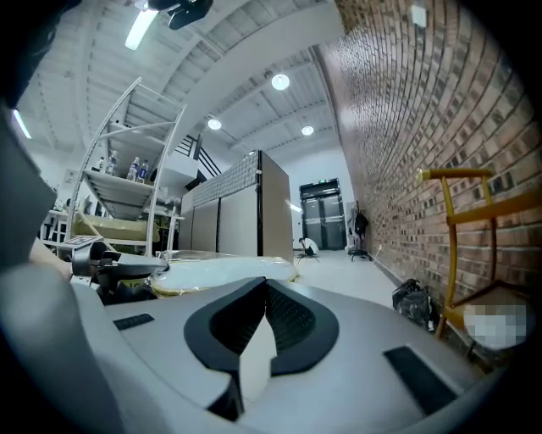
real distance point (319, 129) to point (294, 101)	6.6 feet.
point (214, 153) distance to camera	18.1 feet.
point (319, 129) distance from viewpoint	17.5 feet.
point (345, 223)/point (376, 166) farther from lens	Point (345, 223).
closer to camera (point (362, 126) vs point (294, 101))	Point (362, 126).
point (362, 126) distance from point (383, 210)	4.6 feet.
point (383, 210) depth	4.9 feet.
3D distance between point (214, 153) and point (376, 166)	20.1 feet.
